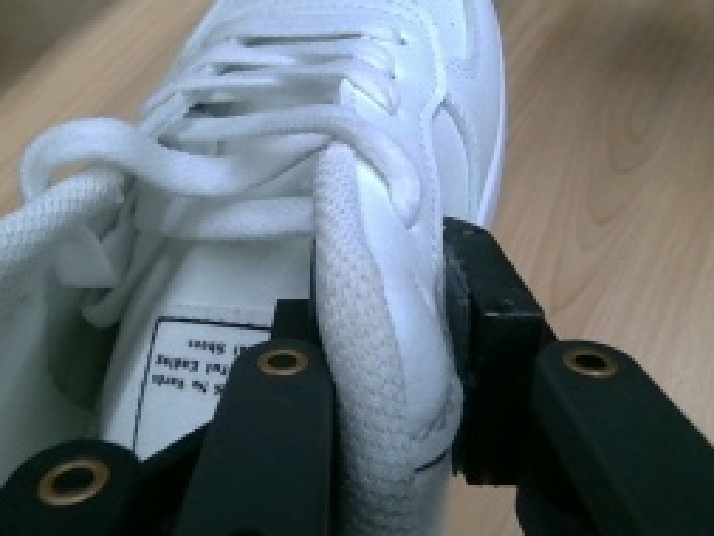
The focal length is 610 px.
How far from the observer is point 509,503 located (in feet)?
0.626

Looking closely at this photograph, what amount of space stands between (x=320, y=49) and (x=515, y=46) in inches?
7.26

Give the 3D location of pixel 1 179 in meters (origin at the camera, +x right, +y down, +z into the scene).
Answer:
(-0.116, -0.029, 0.194)

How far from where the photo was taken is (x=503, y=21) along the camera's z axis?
0.919ft

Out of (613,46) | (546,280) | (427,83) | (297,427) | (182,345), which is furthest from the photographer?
(613,46)

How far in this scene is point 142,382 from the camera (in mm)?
97

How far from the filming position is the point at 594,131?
0.868 ft

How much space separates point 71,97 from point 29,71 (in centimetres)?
1.8

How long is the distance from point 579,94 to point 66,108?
21.0cm

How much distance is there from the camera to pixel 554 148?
0.255 metres

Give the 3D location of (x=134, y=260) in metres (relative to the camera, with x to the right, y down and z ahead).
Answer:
(-0.040, -0.001, 0.107)

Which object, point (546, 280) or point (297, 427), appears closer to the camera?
point (297, 427)

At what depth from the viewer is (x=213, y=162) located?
100 mm

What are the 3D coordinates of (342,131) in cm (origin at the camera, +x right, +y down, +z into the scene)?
(-0.2, -2.1, 9.6)

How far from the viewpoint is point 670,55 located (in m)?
0.297

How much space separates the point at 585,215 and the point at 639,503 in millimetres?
205

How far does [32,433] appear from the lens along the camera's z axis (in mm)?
99

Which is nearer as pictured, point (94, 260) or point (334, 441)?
point (334, 441)

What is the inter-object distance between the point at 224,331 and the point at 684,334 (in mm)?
197

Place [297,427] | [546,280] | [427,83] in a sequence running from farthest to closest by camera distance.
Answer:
[546,280]
[427,83]
[297,427]

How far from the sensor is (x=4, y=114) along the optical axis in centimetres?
20.4

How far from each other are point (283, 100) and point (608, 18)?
0.809 ft

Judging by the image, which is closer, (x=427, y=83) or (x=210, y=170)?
(x=210, y=170)
